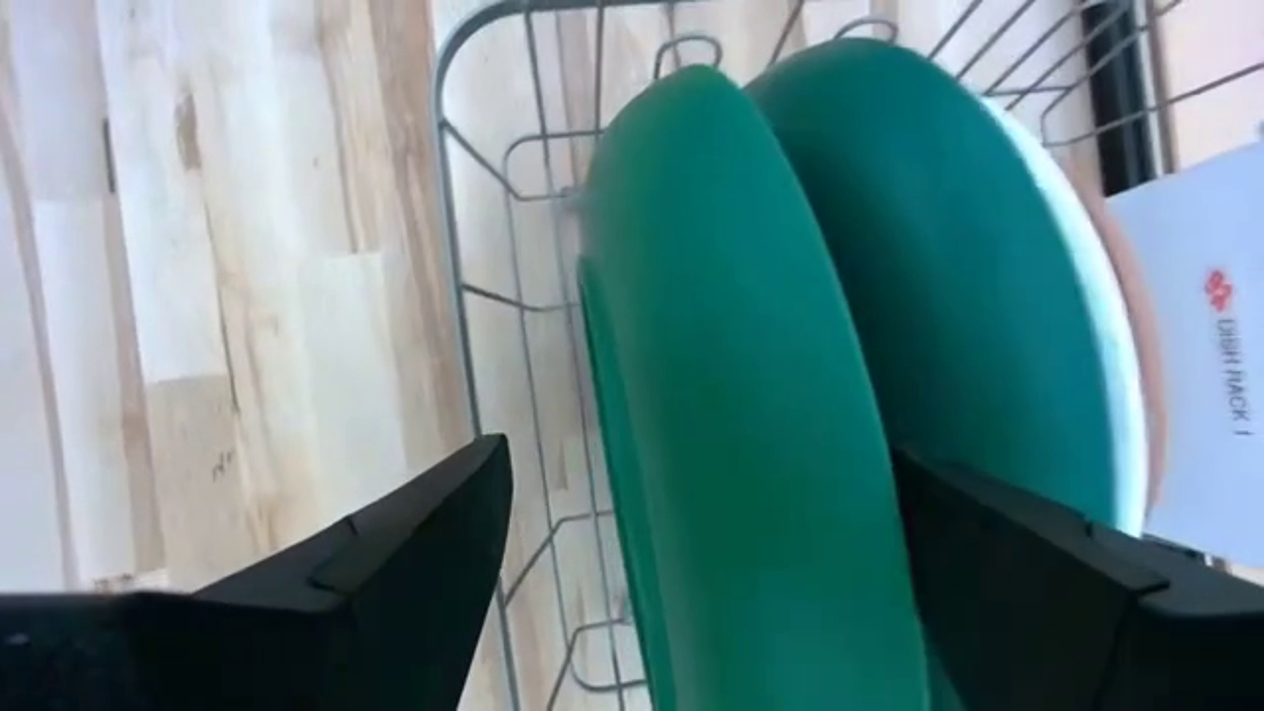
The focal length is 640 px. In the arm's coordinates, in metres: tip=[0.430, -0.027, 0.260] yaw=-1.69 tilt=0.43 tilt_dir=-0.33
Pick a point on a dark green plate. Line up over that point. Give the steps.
Dark green plate: at (753, 484)
Going straight down, the gripper lands at: (700, 468)
Error right in the image ≈ 0.005 m
Error up in the image ≈ -0.001 m
Image right, in the arm's axes = (cos(yaw), sin(yaw)) = (cos(-1.69), sin(-1.69)) = (-0.119, -0.993)
Image up, in the arm's axes = (-sin(yaw), cos(yaw)) = (0.993, -0.119)
Move = error right × image right + error up × image up = 0.005 × (-0.119, -0.993) + (-0.001) × (0.993, -0.119) = (-0.002, -0.005) m
Target = tip + move = (0.430, -0.027) + (-0.002, -0.005) = (0.428, -0.032) m
Distance to move = √((-0.002)² + (-0.005)²) = 0.005 m
Lined up to begin with (within 0.02 m)? 0.005 < 0.02, so yes
